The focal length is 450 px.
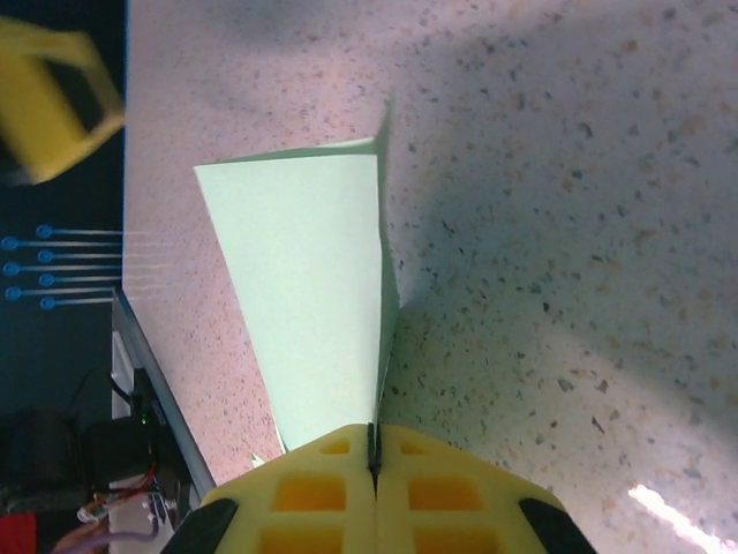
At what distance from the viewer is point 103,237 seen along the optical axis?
674mm

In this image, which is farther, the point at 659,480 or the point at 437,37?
the point at 437,37

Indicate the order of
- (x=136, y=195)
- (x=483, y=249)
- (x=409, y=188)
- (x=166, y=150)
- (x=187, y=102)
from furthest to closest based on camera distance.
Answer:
(x=136, y=195) > (x=166, y=150) > (x=187, y=102) > (x=409, y=188) > (x=483, y=249)

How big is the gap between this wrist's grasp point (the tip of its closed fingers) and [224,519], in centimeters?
4.1

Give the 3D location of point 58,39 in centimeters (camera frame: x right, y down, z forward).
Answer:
(-10.6, -8.2, 15.2)

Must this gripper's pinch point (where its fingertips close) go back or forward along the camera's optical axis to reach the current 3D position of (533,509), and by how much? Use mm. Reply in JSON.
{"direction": "back", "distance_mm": 33}

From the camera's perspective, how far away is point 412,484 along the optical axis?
0.069m

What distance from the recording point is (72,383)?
728mm

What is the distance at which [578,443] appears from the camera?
0.117m

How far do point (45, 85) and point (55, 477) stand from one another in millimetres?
373

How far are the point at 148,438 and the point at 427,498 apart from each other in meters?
0.466

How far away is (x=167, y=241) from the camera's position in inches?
17.07

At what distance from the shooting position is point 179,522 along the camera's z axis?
0.424 metres

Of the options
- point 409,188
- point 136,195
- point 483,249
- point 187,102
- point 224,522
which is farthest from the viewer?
point 136,195

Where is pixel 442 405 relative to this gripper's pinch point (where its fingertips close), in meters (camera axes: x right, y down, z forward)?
(0.023, 0.008, 0.062)

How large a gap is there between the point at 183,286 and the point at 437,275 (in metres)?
0.307

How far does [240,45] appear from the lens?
277 mm

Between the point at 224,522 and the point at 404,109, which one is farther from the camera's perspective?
the point at 404,109

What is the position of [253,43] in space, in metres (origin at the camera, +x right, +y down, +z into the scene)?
(-0.069, -0.139, 0.261)

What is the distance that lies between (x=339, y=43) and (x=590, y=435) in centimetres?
17.6

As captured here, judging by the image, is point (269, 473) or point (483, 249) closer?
point (269, 473)

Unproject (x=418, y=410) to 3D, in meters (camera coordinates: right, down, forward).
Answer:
(0.017, 0.047, 0.165)

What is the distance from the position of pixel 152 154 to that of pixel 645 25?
0.475 meters

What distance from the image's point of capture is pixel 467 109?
0.461 feet

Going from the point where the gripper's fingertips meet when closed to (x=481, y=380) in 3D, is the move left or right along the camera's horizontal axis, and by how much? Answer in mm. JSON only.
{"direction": "right", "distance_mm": 33}

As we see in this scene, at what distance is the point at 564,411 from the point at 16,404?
0.840 meters

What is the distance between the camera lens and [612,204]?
107mm
